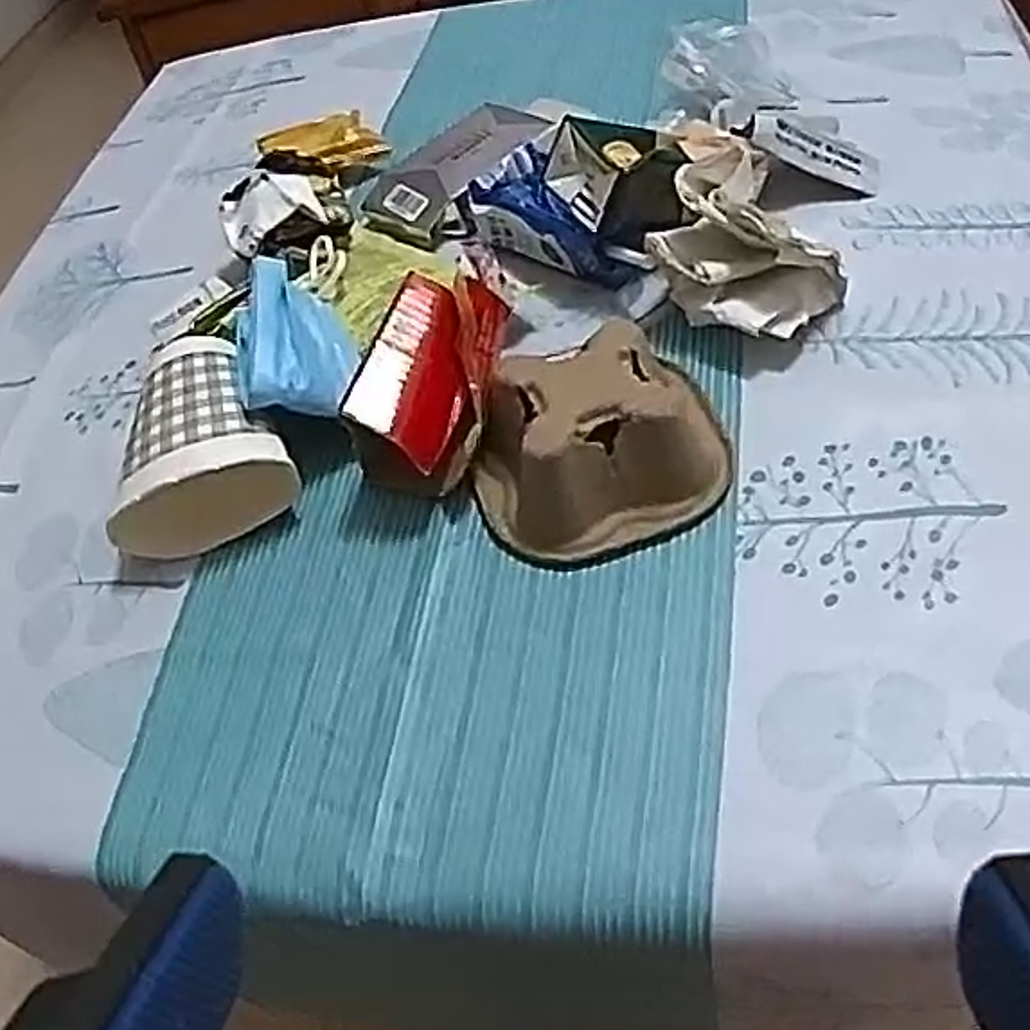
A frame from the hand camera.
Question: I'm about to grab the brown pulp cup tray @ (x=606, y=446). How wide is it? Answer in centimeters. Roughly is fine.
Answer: Close to 11 centimeters.

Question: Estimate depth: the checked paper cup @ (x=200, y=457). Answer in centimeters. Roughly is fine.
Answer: Looks like 44 centimeters.

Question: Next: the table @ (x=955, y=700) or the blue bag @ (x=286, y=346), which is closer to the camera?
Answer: the table

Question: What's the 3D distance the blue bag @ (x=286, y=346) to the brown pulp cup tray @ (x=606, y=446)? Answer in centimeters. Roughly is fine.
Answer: ~15 centimeters

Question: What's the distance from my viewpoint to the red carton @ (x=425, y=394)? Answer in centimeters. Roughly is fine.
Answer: 44 centimeters, roughly.

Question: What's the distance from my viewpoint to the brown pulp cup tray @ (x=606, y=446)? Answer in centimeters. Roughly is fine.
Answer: It's 43 centimeters away.

